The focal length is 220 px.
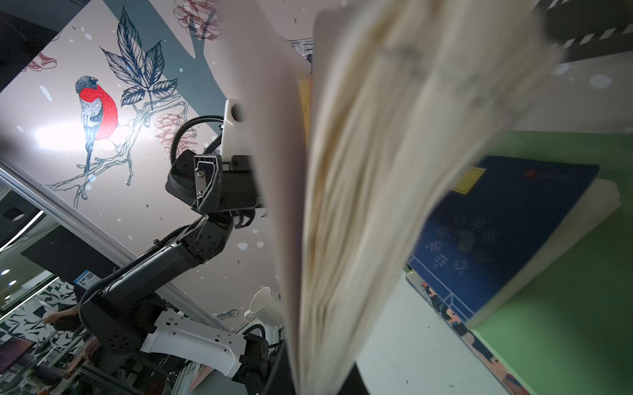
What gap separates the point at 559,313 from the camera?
135 mm

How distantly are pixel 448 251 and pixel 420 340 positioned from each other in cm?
34.0

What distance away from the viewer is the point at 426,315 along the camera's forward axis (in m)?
0.46

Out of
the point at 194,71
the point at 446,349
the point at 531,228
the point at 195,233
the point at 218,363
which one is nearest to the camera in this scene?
the point at 531,228

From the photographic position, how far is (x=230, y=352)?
1.575 feet

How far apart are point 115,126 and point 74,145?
122 millimetres

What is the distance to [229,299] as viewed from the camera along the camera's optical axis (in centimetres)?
83.3

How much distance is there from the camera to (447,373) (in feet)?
1.22

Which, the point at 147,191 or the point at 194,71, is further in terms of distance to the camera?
the point at 147,191

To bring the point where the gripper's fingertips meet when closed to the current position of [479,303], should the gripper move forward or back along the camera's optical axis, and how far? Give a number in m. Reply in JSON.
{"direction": "forward", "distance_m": 0.060}

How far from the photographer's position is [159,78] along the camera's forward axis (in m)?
0.61

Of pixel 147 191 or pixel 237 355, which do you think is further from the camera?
pixel 147 191

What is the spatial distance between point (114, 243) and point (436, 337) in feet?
3.01

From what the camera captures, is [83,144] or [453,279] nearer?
[453,279]

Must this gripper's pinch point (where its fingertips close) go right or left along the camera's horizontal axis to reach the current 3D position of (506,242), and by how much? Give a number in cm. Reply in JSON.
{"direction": "right", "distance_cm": 14.1}

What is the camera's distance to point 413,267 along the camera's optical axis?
21.1cm

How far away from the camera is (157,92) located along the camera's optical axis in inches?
24.29

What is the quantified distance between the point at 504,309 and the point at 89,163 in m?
0.93

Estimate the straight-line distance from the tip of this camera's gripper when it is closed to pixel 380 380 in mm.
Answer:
458

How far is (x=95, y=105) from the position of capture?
1.976 ft

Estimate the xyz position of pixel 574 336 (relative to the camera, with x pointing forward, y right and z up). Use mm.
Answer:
(125, 146, -76)

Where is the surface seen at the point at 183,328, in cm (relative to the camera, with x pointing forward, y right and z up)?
(45.6, -27.1, -26.0)

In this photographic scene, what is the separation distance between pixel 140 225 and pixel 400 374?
2.641ft

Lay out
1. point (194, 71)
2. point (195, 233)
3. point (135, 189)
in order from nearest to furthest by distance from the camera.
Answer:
point (195, 233), point (194, 71), point (135, 189)

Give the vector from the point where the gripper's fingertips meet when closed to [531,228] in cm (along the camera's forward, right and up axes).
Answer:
(6.1, 15.3, 2.7)

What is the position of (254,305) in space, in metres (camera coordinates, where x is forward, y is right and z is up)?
(0.699, -0.191, -0.329)
